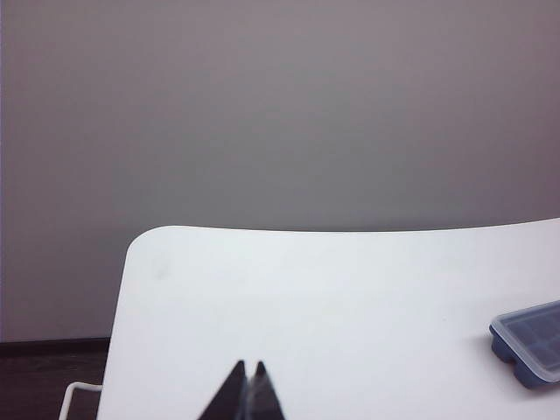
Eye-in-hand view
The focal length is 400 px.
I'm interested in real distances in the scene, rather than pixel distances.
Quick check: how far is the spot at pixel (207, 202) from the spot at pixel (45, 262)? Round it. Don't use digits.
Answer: Thirty-five centimetres
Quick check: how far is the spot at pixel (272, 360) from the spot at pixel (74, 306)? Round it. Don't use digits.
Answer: Seventy-three centimetres
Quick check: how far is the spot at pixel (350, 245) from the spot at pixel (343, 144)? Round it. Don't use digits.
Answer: Thirty centimetres
